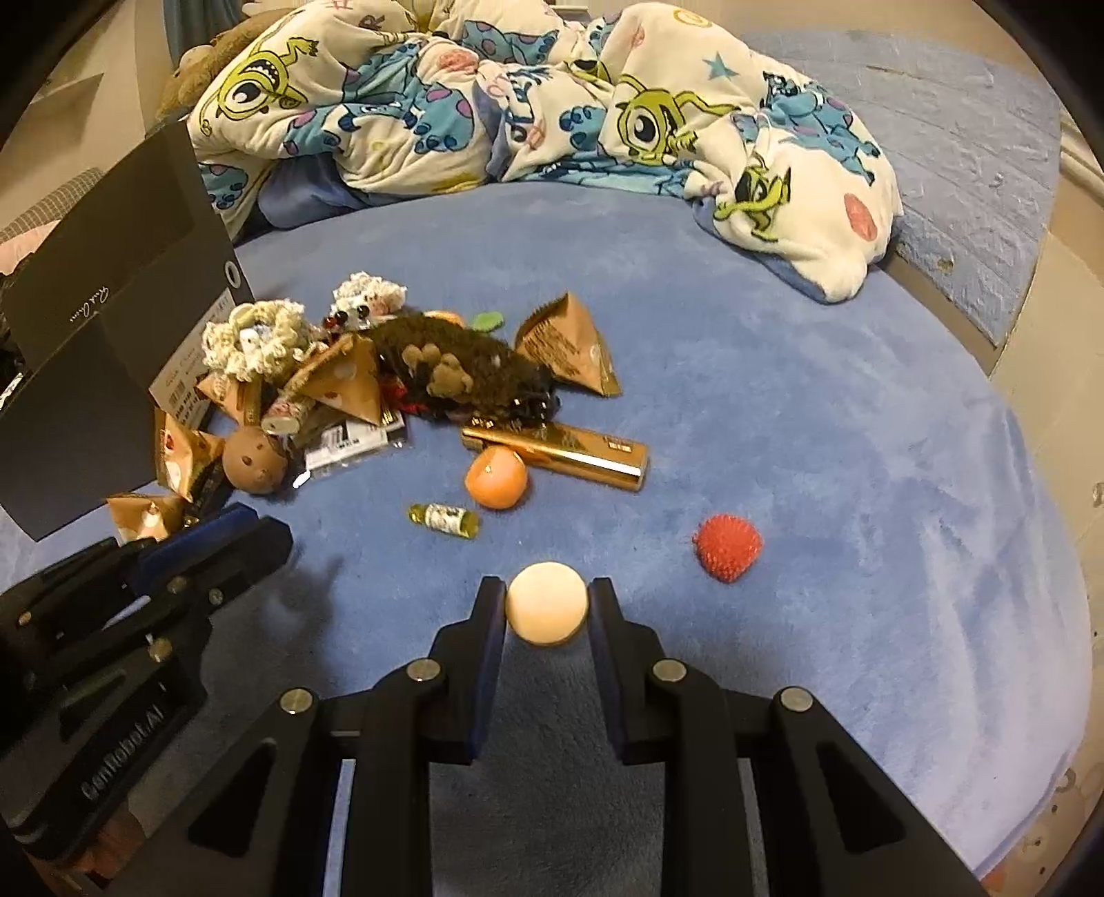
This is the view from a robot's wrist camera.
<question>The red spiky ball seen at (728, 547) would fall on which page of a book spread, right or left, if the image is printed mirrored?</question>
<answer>left</answer>
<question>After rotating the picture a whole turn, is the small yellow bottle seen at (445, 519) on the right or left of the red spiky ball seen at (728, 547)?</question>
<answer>left</answer>
